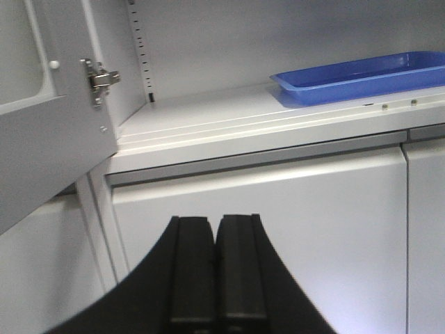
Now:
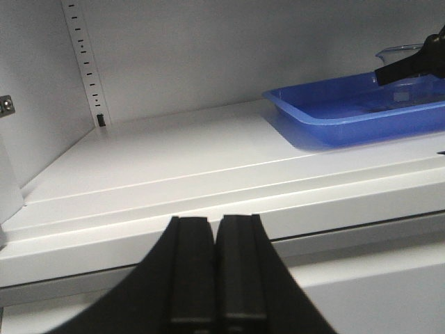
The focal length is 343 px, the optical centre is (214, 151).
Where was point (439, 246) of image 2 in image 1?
[360, 158]
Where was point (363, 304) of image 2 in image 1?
[315, 190]
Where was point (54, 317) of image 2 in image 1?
[143, 192]
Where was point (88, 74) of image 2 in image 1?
[144, 62]
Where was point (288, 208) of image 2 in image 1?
[271, 132]
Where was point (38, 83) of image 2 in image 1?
[117, 67]
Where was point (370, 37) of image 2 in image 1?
[358, 35]
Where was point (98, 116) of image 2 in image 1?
[149, 94]
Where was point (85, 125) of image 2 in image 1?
[141, 100]
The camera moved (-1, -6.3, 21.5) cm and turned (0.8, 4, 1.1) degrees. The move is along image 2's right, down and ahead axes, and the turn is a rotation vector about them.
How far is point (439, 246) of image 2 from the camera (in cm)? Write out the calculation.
Same point in image 1: (360, 158)
Lens distortion: small
Without the rotation = (360, 158) rotated by (-0.8, -4, -1.1) degrees = (333, 160)
Shift in x = 333 - 439 = -106 px
Pixels from centre = 333 - 214 = 119 px
Depth = (focal length × move right - pixels from centre × move ahead) / shift = (343 × (-1) - 119 × 21.5) / (-106) = (-343 - 2558.5) / (-106) = -2901.5 / (-106) = 27.4 cm
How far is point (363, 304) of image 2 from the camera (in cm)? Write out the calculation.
Same point in image 1: (315, 190)
Lens distortion: small
Without the rotation = (315, 190) rotated by (-0.8, -4, -1.1) degrees = (290, 192)
Shift in y = 192 - 304 = -112 px
Pixels from centre = 192 - 151 = 41 px
Depth = (focal length × move down - pixels from centre × move ahead) / shift = (343 × (-6.3) - 41 × 21.5) / (-112) = (-2160.9 - 881.5) / (-112) = -3042.4 / (-112) = 27.2 cm
